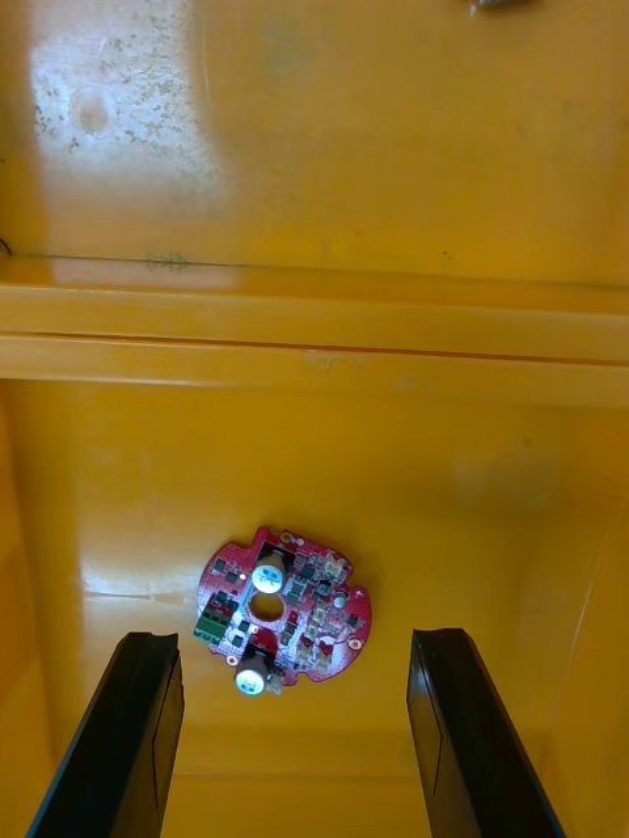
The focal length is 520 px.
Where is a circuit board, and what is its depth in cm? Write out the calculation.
Location: (308, 612)
Edge pixels: (227, 544), (335, 675)
Size in the image = √((335 − 227)² + (675 − 544)²) = 170 px
Real size ≈ 9.1 cm
Depth = focal length × real size ÷ size in the image = 520 × 9.1 ÷ 170 = 27.8 cm
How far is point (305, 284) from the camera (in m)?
0.21
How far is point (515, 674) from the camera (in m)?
0.30
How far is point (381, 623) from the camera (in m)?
0.28
